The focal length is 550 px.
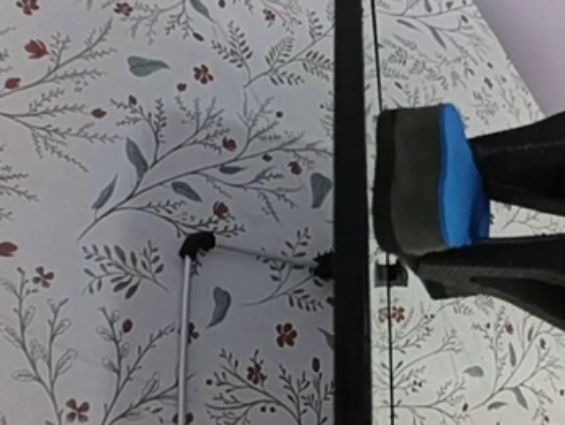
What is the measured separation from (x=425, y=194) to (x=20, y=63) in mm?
306

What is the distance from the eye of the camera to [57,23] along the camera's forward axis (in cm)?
35.4

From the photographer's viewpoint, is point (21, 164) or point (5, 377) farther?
point (21, 164)

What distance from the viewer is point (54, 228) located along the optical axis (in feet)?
1.00

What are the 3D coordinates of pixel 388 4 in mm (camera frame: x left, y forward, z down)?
(-115, 585, -236)

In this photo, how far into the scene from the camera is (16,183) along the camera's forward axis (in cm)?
30.1

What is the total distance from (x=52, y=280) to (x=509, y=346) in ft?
1.29

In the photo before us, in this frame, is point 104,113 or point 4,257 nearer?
point 4,257

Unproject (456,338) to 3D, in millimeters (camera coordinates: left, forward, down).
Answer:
(-145, 438, 106)

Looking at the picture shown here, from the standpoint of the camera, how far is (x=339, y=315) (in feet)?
0.28

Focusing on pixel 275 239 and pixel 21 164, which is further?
pixel 275 239

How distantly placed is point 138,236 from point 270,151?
0.423 feet

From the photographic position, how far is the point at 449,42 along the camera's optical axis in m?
0.63

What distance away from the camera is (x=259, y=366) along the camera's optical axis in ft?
1.11

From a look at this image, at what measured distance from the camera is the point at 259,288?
362 millimetres

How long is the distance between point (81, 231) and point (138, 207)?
0.135 feet

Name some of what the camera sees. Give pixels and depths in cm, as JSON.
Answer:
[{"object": "white cloth", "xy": [21, 167], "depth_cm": 30.7}]

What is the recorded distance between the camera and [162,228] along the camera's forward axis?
13.46 inches
